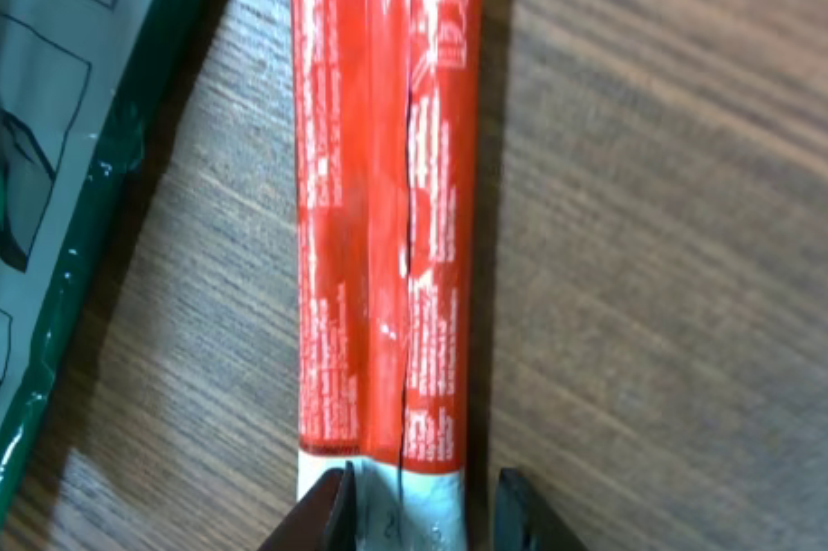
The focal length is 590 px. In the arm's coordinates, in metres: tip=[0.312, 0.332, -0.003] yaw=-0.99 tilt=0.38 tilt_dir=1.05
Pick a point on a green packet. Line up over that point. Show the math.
Green packet: pixel (87, 18)
Spot straight below the gripper: (423, 495)
Offset right in the image: about -0.054 m
Offset up in the image: about 0.077 m
Image right, in the arm's axes = (cos(yaw), sin(yaw)) = (cos(-0.99), sin(-0.99)) = (0.549, -0.836)
Image up, in the arm's axes = (-sin(yaw), cos(yaw)) = (0.836, 0.549)
Move = offset right * image right + offset up * image up = -0.054 * (0.549, -0.836) + 0.077 * (0.836, 0.549) = (0.035, 0.087) m
Goal = tip + move = (0.312, 0.332) + (0.035, 0.087) = (0.347, 0.419) m
Distance to move = sqrt(0.035^2 + 0.087^2) = 0.094 m
Already lined up (within 0.02 m)? 0.094 >= 0.02, so no
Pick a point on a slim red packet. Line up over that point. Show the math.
Slim red packet: pixel (387, 9)
Spot straight below the gripper: (423, 495)
Offset right in the image: about -0.005 m
Offset up in the image: about 0.076 m
Image right, in the arm's axes = (cos(yaw), sin(yaw)) = (cos(-0.99), sin(-0.99)) = (0.549, -0.836)
Image up, in the arm's axes = (-sin(yaw), cos(yaw)) = (0.836, 0.549)
Move = offset right * image right + offset up * image up = -0.005 * (0.549, -0.836) + 0.076 * (0.836, 0.549) = (0.061, 0.046) m
Goal = tip + move = (0.312, 0.332) + (0.061, 0.046) = (0.373, 0.378) m
Distance to move = sqrt(0.061^2 + 0.046^2) = 0.076 m
Already lined up (within 0.02 m)? 0.076 >= 0.02, so no
